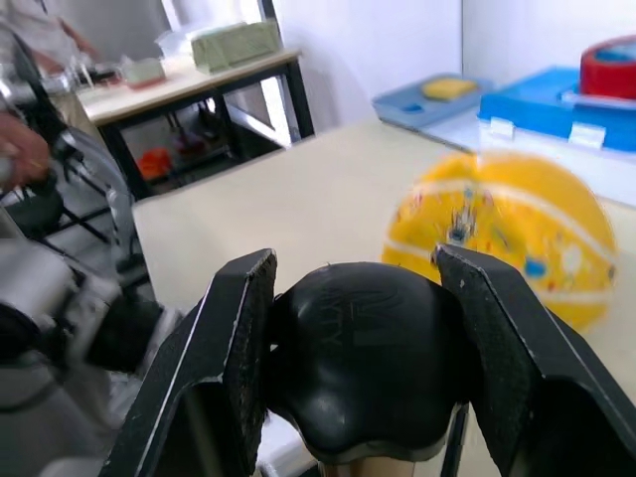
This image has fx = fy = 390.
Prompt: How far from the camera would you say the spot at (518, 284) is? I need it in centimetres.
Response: ~7.1 cm

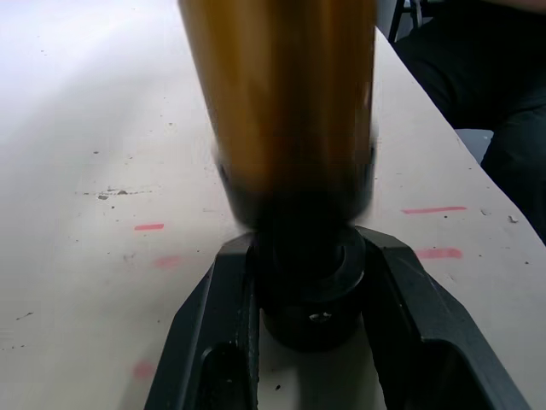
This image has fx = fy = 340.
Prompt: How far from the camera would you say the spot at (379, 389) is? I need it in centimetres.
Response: ~7.9 cm

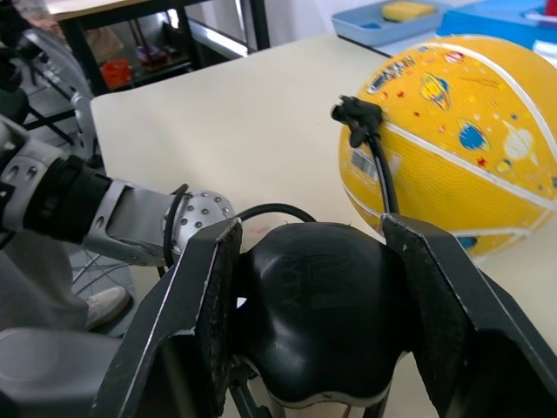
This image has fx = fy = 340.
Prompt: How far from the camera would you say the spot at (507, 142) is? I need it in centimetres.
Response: ~19.7 cm

